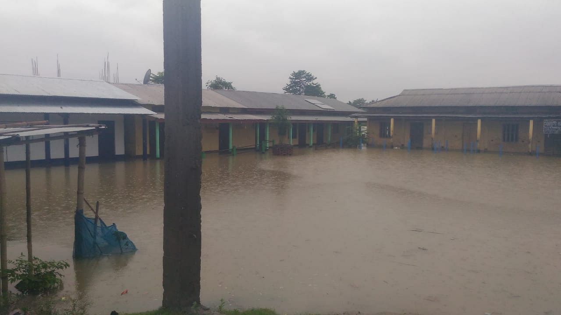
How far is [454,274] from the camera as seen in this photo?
6.30 metres

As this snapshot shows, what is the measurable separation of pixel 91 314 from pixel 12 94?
45.4ft

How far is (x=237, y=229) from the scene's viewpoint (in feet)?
28.5

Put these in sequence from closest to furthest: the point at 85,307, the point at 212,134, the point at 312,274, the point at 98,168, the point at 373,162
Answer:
the point at 85,307
the point at 312,274
the point at 98,168
the point at 373,162
the point at 212,134

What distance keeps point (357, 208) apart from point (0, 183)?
7.42 meters

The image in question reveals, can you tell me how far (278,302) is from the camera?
5.41 meters

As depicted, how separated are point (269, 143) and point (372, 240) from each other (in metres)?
21.6

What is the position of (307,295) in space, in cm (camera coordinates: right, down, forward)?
(34, 169, 563)

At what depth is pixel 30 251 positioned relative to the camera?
5.75 m

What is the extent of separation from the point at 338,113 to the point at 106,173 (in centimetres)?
2266

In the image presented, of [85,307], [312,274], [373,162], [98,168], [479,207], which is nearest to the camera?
[85,307]

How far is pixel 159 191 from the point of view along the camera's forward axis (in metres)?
12.6

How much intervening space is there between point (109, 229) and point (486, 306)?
5.45m

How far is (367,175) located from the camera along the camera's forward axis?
16484mm

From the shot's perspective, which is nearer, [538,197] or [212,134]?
[538,197]

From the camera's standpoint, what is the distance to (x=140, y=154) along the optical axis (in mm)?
21062

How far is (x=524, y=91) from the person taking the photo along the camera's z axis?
28.6m

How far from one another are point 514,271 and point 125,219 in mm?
7036

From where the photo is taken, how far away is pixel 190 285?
476 centimetres

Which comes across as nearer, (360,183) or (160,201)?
(160,201)

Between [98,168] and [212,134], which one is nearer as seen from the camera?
[98,168]

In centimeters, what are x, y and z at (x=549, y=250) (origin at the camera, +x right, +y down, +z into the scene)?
(438, 151, 746)

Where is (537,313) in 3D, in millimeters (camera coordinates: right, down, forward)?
(2861, 1744, 5109)
